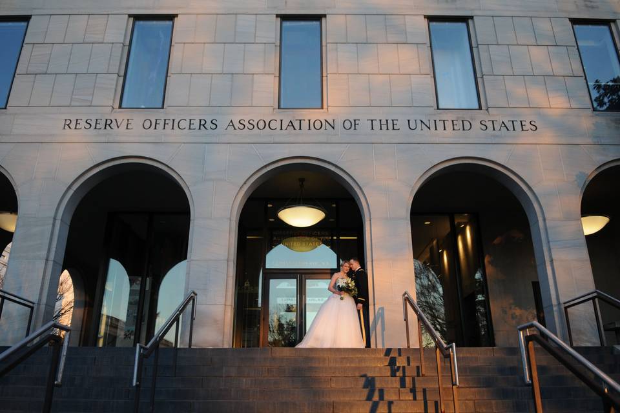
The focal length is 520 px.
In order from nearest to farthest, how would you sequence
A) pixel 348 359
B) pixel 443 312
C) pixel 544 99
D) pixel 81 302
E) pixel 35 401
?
pixel 35 401 → pixel 348 359 → pixel 544 99 → pixel 443 312 → pixel 81 302

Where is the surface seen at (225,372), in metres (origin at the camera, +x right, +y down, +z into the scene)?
(-1.25, 2.46, 7.70)

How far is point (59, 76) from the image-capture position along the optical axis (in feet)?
41.0

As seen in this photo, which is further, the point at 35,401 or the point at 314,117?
the point at 314,117

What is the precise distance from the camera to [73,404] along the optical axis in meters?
6.73

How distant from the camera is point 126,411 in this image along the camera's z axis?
6730 mm

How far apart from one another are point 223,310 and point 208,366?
2.74 meters

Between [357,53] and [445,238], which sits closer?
[357,53]

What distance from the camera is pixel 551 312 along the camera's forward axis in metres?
10.9

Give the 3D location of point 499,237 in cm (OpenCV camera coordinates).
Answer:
(561, 93, 1540)

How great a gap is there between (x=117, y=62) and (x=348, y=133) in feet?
19.4

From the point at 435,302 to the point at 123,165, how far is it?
9.25m

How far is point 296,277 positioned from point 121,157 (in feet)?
18.8

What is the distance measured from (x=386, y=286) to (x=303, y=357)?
3.24 meters

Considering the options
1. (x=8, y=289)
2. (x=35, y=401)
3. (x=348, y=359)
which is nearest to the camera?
(x=35, y=401)

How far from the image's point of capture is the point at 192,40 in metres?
13.0

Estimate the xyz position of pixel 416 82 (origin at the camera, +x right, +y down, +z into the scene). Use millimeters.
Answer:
(2592, -3014, 12625)

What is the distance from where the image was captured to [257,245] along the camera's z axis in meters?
15.0

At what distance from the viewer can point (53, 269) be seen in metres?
11.0

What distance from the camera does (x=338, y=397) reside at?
685 centimetres

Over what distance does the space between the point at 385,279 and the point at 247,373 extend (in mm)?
4087

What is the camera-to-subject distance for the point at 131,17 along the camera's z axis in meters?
13.4

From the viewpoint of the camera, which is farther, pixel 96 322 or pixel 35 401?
pixel 96 322
